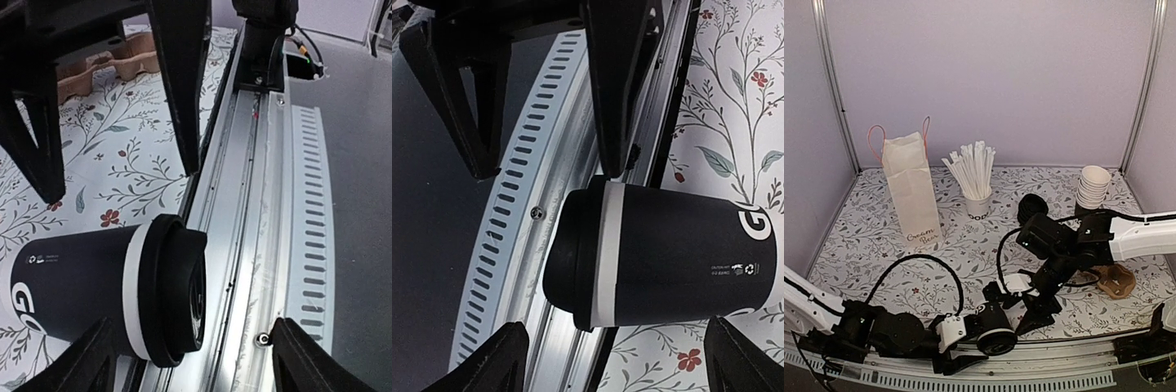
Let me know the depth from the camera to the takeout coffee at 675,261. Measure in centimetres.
11.8
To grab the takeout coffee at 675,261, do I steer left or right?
right
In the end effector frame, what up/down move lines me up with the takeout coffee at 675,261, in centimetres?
up by 1.0
